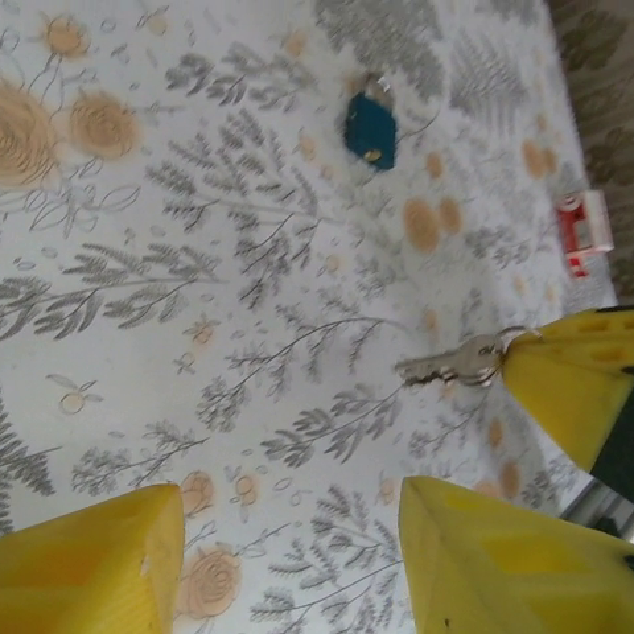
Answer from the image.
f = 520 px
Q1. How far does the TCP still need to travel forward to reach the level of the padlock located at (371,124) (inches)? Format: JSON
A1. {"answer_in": 10.6}

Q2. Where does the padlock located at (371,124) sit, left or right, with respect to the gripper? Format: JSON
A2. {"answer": "right"}

